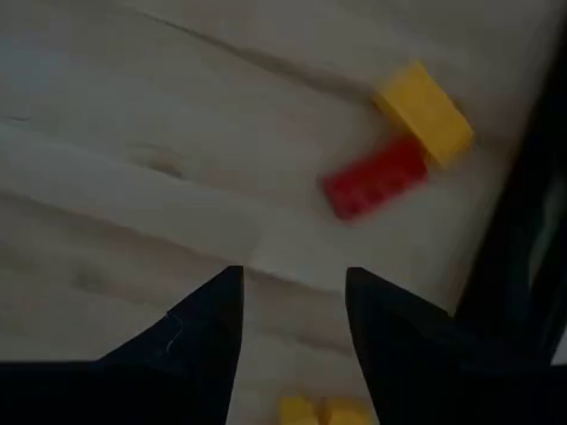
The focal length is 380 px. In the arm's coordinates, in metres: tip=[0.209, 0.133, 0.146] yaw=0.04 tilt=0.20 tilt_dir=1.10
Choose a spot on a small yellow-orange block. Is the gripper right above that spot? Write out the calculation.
Small yellow-orange block: pixel (347, 409)
Spot straight below the gripper: (255, 198)
Gap right in the picture ≈ 0.068 m
Gap up in the picture ≈ -0.158 m
Picture right, in the arm's axes = (cos(yaw), sin(yaw)) = (cos(0.04), sin(0.04)) = (0.999, 0.040)
Picture up, in the arm's axes = (-sin(yaw), cos(yaw)) = (-0.040, 0.999)
Move = gap right × picture right + gap up × picture up = 0.068 × (0.999, 0.040) + (-0.158) × (-0.040, 0.999) = (0.074, -0.155) m
Target = tip + move = (0.209, 0.133) + (0.074, -0.155) = (0.283, -0.022) m
Distance to move = √(0.074² + (-0.155)²) = 0.172 m
Lined up (within 0.02 m)? 0.172 ≥ 0.02, so no
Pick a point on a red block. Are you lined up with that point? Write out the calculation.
Red block: pixel (388, 172)
Spot straight below the gripper: (255, 198)
Gap right in the picture ≈ 0.086 m
Gap up in the picture ≈ 0.019 m
Picture right, in the arm's axes = (cos(yaw), sin(yaw)) = (cos(0.04), sin(0.04)) = (0.999, 0.040)
Picture up, in the arm's axes = (-sin(yaw), cos(yaw)) = (-0.040, 0.999)
Move = gap right × picture right + gap up × picture up = 0.086 × (0.999, 0.040) + 0.019 × (-0.040, 0.999) = (0.085, 0.022) m
Target = tip + move = (0.209, 0.133) + (0.085, 0.022) = (0.294, 0.155) m
Distance to move = √(0.085² + 0.022²) = 0.088 m
Lined up (within 0.02 m)? 0.088 ≥ 0.02, so no
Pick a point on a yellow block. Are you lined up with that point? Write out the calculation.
Yellow block: pixel (411, 99)
Spot straight below the gripper: (255, 198)
Gap right in the picture ≈ 0.100 m
Gap up in the picture ≈ 0.065 m
Picture right, in the arm's axes = (cos(yaw), sin(yaw)) = (cos(0.04), sin(0.04)) = (0.999, 0.040)
Picture up, in the arm's axes = (-sin(yaw), cos(yaw)) = (-0.040, 0.999)
Move = gap right × picture right + gap up × picture up = 0.100 × (0.999, 0.040) + 0.065 × (-0.040, 0.999) = (0.097, 0.069) m
Target = tip + move = (0.209, 0.133) + (0.097, 0.069) = (0.306, 0.202) m
Distance to move = √(0.097² + 0.069²) = 0.119 m
Lined up (within 0.02 m)? 0.119 ≥ 0.02, so no
